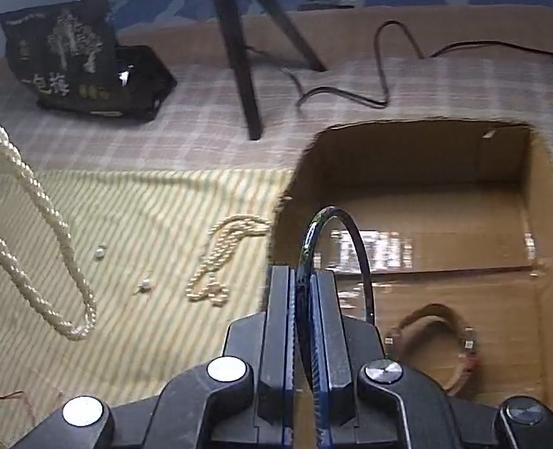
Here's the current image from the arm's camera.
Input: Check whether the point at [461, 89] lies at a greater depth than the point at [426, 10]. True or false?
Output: false
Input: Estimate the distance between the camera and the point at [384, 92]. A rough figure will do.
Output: 422 mm
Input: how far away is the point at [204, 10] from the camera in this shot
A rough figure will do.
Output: 623 mm
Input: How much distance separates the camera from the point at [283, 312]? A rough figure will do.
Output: 101 mm
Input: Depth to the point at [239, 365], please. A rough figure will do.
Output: 84 mm
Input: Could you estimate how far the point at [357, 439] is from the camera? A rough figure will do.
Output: 73 mm
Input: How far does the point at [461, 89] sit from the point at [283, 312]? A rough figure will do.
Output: 373 mm
